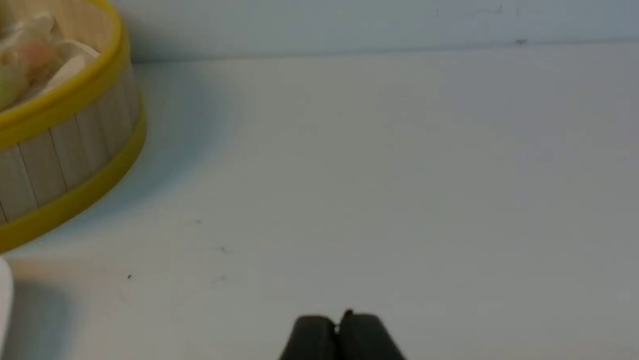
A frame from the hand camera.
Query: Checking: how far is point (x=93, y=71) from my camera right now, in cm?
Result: About 39.0cm.
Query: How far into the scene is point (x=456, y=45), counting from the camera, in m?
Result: About 0.549m.
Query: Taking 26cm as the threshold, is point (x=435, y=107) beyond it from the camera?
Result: Yes.
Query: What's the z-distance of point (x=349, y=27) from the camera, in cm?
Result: About 54.3cm.
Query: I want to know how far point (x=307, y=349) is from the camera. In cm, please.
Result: About 10.1cm.
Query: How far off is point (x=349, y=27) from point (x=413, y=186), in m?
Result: About 0.186m.
